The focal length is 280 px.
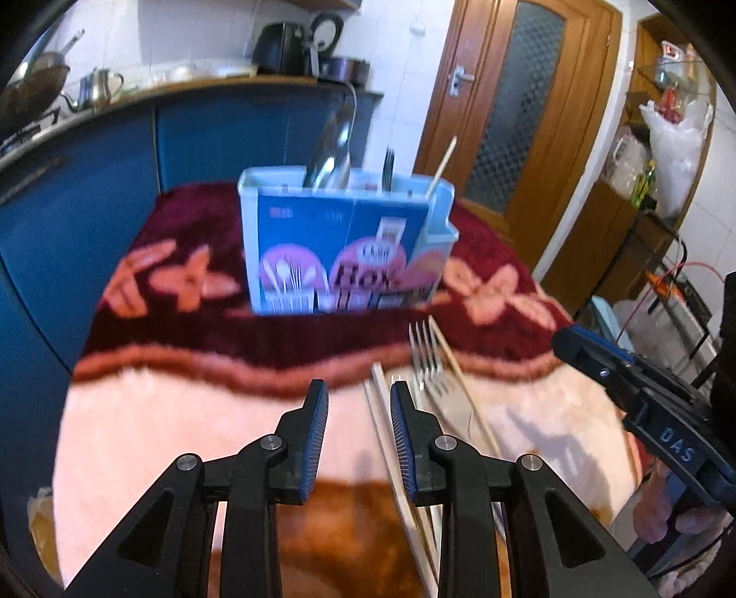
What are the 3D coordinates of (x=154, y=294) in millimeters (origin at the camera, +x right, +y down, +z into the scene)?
(-216, -21, 239)

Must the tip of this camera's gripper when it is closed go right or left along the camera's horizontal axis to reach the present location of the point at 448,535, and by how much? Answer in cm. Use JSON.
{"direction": "right", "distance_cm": 1.9}

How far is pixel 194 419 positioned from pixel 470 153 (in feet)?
5.031

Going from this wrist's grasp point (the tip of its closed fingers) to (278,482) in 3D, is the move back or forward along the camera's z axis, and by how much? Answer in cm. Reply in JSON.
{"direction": "back", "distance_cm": 6.7}

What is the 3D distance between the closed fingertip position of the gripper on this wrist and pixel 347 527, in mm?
92

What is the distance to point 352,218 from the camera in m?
0.187

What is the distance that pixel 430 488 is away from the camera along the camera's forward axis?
63mm

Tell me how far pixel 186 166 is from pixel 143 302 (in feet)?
1.439

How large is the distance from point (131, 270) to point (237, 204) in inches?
7.49

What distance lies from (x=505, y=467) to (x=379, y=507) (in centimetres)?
11.2

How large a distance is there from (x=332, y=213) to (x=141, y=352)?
19.1cm

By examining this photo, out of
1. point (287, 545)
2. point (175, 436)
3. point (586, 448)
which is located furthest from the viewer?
point (586, 448)

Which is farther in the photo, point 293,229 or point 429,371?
point 429,371

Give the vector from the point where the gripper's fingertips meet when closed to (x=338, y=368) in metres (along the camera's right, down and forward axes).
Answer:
(-0.017, 0.006, 0.082)

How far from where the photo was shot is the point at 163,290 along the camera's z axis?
0.800ft

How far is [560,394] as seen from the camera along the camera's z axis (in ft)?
0.748

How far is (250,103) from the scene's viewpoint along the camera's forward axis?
54.5cm

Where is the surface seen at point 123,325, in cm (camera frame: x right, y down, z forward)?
(-22.2, 1.0, 19.6)

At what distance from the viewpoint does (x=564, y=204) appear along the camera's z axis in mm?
1147

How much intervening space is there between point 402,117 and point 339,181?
4.569 ft

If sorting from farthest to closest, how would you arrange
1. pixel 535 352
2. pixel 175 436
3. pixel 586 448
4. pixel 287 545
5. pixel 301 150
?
pixel 301 150
pixel 535 352
pixel 586 448
pixel 175 436
pixel 287 545

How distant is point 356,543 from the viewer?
0.127m

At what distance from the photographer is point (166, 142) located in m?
0.397

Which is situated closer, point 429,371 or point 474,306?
point 429,371

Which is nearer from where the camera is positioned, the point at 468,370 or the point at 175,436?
the point at 175,436

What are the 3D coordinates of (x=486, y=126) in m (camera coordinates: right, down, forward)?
(0.622, -0.938, 1.082)

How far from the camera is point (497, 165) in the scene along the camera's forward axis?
1199mm
